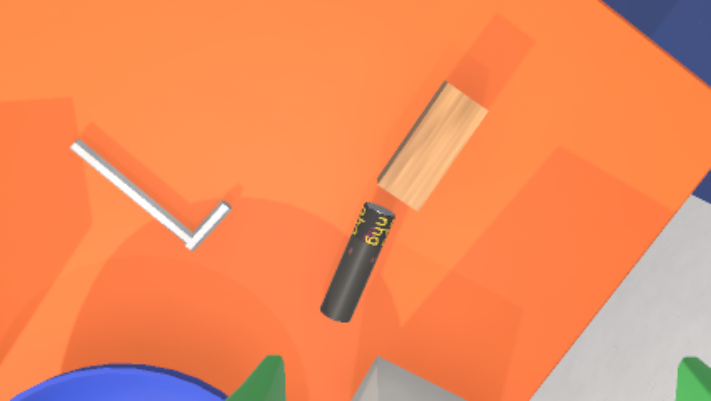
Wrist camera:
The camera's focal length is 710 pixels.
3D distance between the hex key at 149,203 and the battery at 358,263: 4.5 inches.
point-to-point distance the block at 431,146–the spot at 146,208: 6.1 inches.
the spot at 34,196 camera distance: 15.7 inches.
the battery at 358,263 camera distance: 15.1 inches.
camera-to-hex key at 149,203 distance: 15.4 inches.
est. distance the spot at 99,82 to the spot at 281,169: 4.1 inches.
